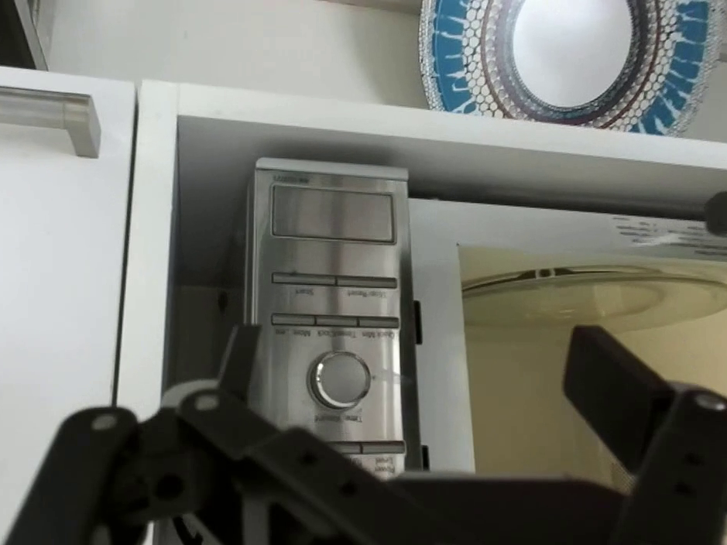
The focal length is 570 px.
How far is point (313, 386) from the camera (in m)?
0.278
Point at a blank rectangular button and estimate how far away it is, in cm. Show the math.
Position in the image: (281, 318)
Edges: (272, 319), (314, 319)
Size in the image = 314 - 272 = 42 px
Actual size ~ 2.2 cm
Depth = focal length * actual size / size in the image = 570 * 2.2 / 42 = 29.9 cm
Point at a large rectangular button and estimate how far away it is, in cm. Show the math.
Position in the image: (347, 281)
Edges: (337, 281), (396, 283)
Size in the image = sqrt((396 - 337)**2 + (283 - 281)**2) = 59 px
Actual size ~ 3.2 cm
Depth = focal length * actual size / size in the image = 570 * 3.2 / 59 = 30.9 cm
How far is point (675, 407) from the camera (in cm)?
11.4
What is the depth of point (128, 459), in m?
0.102
